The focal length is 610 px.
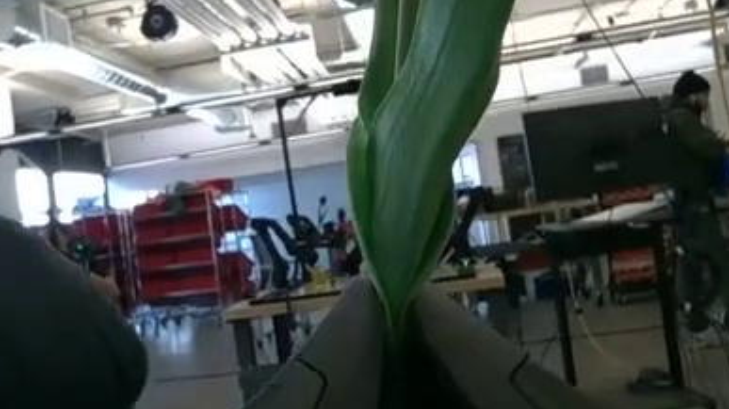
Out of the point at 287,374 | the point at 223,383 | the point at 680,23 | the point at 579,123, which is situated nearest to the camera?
the point at 287,374

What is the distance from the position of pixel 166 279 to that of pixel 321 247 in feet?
7.872

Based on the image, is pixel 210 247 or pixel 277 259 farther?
pixel 210 247

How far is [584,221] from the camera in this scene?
2759 mm

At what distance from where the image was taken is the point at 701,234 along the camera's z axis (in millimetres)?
2756

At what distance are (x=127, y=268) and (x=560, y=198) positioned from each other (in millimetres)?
3564

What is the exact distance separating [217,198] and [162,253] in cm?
63.3

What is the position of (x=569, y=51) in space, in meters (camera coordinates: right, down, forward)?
(1.611, -1.203, 4.893)

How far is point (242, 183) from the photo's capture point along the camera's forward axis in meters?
4.876

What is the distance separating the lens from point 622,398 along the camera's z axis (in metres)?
2.859

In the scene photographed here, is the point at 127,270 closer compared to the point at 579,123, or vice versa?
the point at 579,123

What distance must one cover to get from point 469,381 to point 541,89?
504.9cm

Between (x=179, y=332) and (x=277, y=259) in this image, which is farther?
(x=179, y=332)

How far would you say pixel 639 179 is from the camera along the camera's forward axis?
277.1 centimetres

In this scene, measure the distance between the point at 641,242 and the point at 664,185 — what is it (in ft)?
0.883

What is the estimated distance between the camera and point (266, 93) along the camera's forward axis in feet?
15.541

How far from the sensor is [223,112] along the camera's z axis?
4.846m

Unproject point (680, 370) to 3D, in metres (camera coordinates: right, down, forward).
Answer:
(1.470, 0.773, 2.891)

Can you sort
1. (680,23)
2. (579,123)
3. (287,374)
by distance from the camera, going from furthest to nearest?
(680,23) → (579,123) → (287,374)

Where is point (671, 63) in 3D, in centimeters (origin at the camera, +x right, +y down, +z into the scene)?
(246.6, -113.7, 501.1)

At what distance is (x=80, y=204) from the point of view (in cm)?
473.6

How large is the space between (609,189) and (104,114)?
3.945m

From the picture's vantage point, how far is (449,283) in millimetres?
2470
